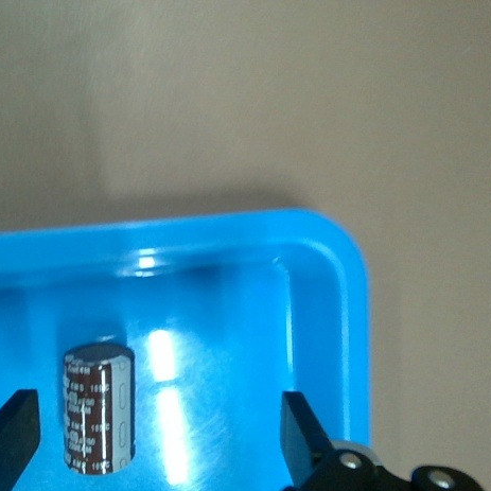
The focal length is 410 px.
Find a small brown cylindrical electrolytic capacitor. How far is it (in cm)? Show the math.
Position in the image: (99, 407)
Edge pixels: (64, 408), (134, 408)
Size in pixels = 134 - 64 = 70 px
True size ≈ 2.8 cm
Distance from the camera = focal length · true size / size in pixels = 410 · 2.8 / 70 = 16.4 cm
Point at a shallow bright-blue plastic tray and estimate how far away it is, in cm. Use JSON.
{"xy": [331, 256], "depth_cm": 17.4}
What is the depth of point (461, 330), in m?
0.233
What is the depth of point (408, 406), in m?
0.231
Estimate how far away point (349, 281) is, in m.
0.177
